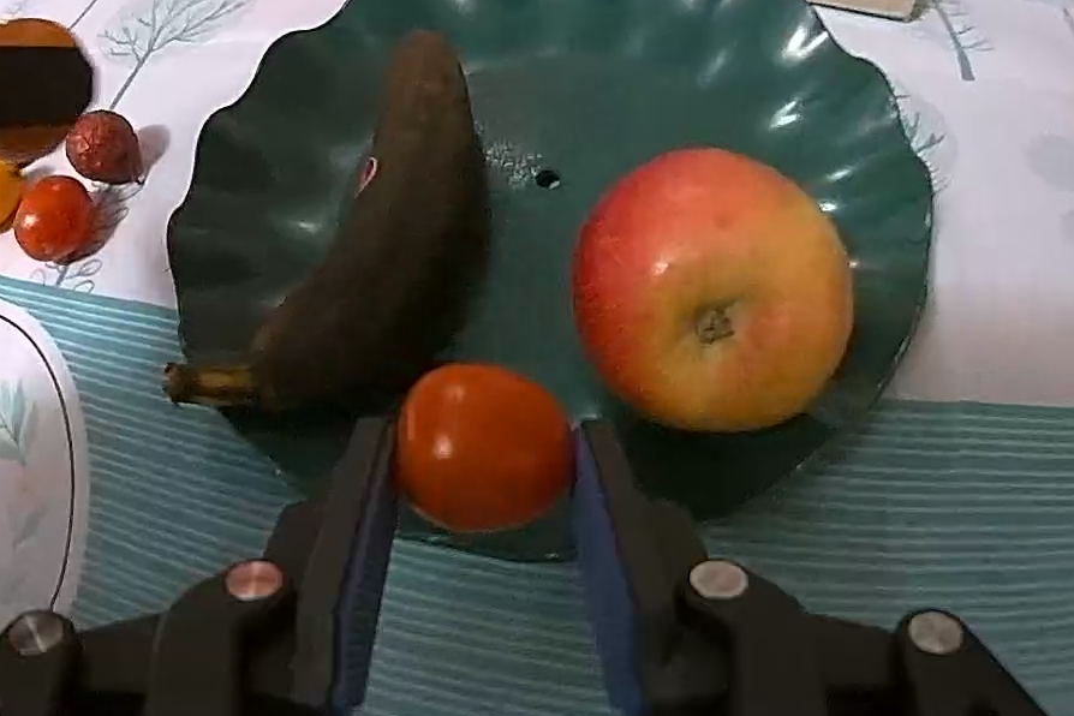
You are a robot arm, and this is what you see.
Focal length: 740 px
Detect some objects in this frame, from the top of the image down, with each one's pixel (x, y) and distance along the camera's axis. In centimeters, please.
dark brown banana: [394, 284]; 19.4 cm
red yellow apple: [710, 292]; 15.2 cm

